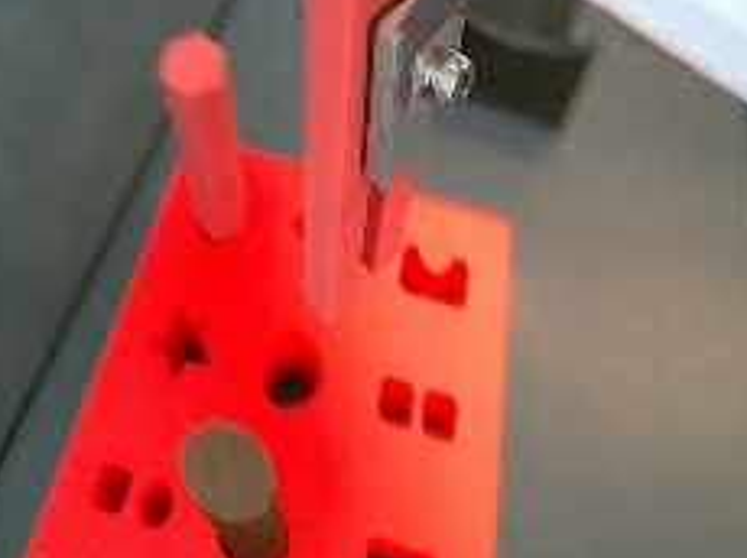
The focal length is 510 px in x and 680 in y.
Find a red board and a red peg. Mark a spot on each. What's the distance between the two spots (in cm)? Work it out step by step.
Red board: pixel (462, 429), depth ≈ 28.3 cm
Red peg: pixel (202, 131), depth ≈ 26.6 cm
Gap in the image plane ≈ 18.6 cm
Depth gap = 28.3 − 26.6 = 1.7 cm
Total distance = √(gap in the image plane² + depth gap²) = √(18.6² + 1.7²) = 18.7 cm
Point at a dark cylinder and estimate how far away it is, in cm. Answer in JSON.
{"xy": [235, 494], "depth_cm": 17.2}
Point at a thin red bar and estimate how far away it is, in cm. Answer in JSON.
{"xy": [342, 137], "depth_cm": 12.9}
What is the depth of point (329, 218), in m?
0.151
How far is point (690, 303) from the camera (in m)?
0.376
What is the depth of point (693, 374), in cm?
35.3
